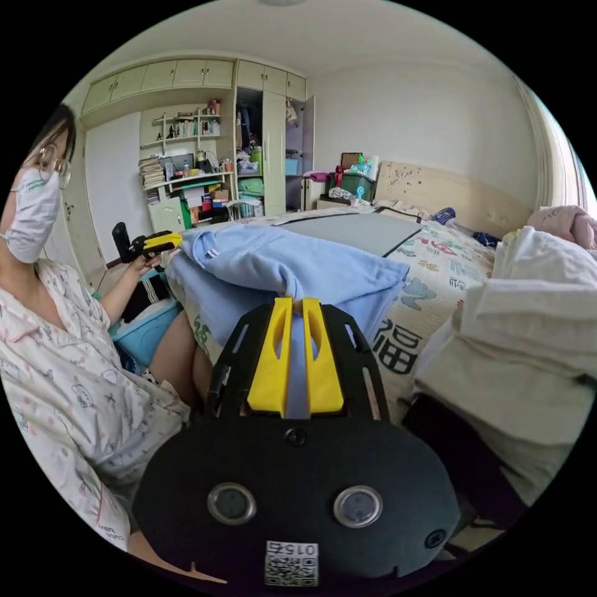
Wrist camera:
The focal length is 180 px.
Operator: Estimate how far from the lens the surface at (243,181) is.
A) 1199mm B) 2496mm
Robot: B) 2496mm
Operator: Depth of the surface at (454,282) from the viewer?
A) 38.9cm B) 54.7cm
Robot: A) 38.9cm
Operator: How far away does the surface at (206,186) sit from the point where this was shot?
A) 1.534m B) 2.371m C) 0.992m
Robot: B) 2.371m
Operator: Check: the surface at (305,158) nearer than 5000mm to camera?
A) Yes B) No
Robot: A) Yes
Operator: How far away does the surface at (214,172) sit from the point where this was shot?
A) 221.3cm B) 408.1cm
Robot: A) 221.3cm
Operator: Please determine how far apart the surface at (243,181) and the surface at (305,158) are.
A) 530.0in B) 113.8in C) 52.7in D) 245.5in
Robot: C) 52.7in
